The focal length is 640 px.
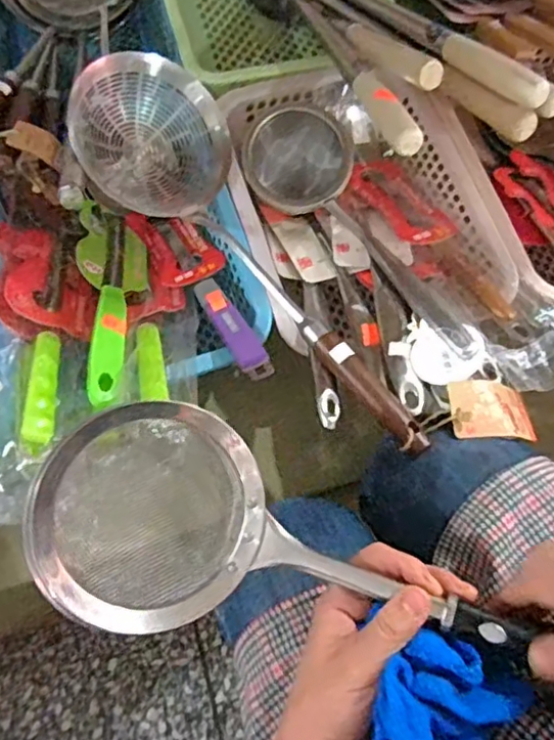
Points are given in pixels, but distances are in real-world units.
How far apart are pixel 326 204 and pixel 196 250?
13.0 centimetres

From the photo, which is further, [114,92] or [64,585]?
[114,92]

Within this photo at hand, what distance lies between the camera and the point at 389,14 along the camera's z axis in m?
0.629

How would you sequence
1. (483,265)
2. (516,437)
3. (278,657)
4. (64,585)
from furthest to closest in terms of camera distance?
(483,265), (516,437), (278,657), (64,585)

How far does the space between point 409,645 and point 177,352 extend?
27.7 cm

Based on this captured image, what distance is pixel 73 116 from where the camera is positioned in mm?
521

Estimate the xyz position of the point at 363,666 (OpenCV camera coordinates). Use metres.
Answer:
(0.046, 0.157, 0.352)

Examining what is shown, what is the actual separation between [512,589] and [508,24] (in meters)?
0.577

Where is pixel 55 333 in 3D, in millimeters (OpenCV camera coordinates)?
(-180, -30, 520)

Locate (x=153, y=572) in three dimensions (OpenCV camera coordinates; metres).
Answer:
(-0.073, 0.119, 0.385)

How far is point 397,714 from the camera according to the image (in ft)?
1.078

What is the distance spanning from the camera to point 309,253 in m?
0.584

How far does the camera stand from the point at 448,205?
62.0 cm

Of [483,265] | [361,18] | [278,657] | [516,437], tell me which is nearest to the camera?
[278,657]

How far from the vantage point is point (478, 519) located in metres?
0.437

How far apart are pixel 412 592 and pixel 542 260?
414mm

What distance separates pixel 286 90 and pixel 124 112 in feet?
0.564

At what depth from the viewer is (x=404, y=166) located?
665mm

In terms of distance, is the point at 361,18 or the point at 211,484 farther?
the point at 361,18

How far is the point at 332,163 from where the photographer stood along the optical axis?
24.10 inches

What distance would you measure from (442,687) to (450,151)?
471 millimetres

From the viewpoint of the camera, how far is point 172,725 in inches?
34.94

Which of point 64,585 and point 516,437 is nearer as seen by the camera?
point 64,585
